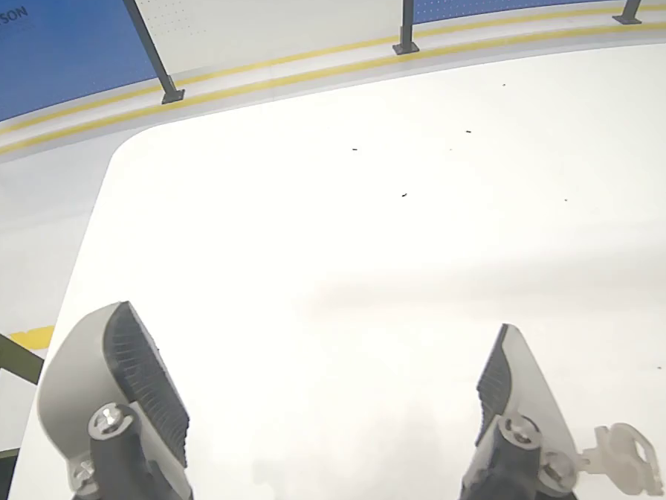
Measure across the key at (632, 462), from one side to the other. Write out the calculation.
Real span: about 2.8 cm
Edges: (596, 443), (661, 477)
Apparent span = sqrt((661 - 596)^2 + (477 - 443)^2) = 73 px
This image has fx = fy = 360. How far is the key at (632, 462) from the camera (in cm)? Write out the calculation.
Depth = focal length * real span / apparent span = 360 * 2.8 / 73 = 13.8 cm
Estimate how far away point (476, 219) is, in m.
0.26
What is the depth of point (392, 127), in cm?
33.4
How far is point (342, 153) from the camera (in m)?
0.32
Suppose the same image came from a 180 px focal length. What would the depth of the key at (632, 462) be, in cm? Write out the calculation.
Depth = focal length * real span / apparent span = 180 * 2.8 / 73 = 6.9 cm
